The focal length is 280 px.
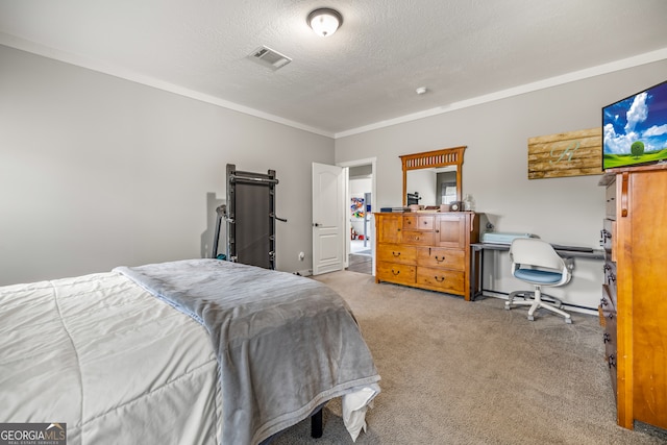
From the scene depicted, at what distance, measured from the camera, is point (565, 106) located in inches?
126

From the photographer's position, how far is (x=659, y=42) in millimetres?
2557

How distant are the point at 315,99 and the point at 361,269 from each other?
322 cm

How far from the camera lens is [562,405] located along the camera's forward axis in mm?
1633

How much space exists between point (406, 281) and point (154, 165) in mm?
3554

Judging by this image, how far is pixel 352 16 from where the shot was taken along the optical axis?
7.13 ft

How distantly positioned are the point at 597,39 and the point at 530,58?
0.49m

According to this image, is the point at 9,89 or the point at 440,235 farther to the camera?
the point at 440,235

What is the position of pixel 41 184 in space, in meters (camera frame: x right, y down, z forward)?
(-2.64, -0.34, 2.55)

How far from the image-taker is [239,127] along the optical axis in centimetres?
403

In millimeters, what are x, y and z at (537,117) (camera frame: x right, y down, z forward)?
(2434, -1258, 3373)

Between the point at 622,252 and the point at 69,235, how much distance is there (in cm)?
419

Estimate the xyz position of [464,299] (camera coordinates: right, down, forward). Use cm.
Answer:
(165, 97, 355)

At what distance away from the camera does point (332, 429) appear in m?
1.46

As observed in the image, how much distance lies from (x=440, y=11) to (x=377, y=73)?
1.02m

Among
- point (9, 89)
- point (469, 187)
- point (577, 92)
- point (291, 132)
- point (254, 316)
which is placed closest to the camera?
point (254, 316)

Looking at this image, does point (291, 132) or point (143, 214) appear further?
point (291, 132)

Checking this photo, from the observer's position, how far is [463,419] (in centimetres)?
153

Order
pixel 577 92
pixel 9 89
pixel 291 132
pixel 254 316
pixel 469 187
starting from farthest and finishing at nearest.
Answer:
pixel 291 132 > pixel 469 187 > pixel 577 92 > pixel 9 89 > pixel 254 316

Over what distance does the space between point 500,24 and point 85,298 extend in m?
3.33

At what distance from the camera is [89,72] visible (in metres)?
2.78

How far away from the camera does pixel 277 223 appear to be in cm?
454

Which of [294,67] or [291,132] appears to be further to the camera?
[291,132]
